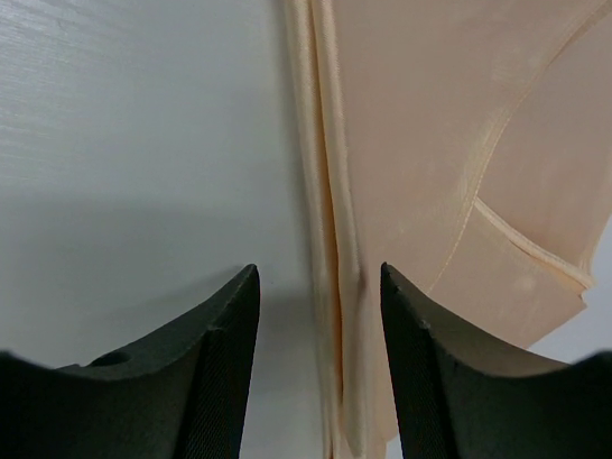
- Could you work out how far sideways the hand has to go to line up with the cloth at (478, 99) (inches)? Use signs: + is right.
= +3.1
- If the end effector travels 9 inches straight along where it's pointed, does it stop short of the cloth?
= no
